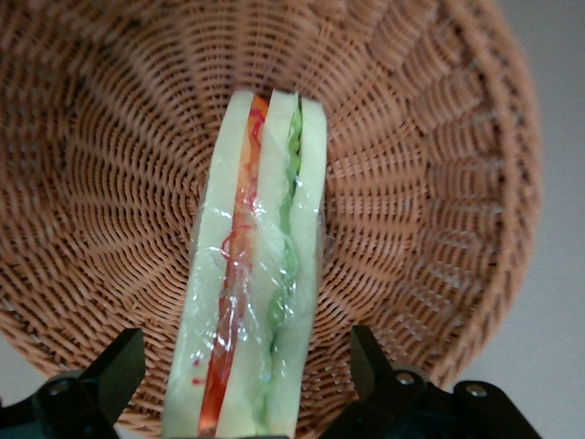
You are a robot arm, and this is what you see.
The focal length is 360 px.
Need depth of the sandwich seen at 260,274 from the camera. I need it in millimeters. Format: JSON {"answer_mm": 129}
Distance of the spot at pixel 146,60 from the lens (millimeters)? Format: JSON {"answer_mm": 191}
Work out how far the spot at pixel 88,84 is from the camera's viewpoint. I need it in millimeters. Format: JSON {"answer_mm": 196}
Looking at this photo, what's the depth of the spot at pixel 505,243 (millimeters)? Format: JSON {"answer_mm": 160}
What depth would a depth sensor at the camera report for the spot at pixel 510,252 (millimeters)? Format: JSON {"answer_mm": 161}
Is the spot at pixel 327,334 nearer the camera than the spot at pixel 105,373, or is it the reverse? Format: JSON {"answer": "spot at pixel 105,373"}
